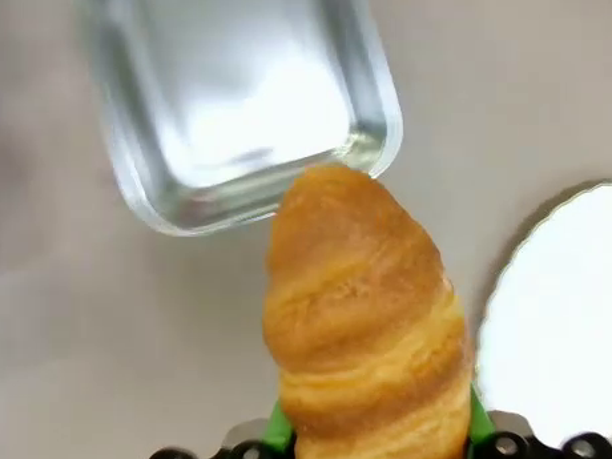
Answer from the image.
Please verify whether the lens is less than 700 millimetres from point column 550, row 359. Yes
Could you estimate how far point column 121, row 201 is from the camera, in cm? About 26.3 centimetres
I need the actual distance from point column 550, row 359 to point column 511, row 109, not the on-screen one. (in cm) About 17.8 centimetres
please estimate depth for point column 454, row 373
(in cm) About 10.3 centimetres
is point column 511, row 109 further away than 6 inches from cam Yes
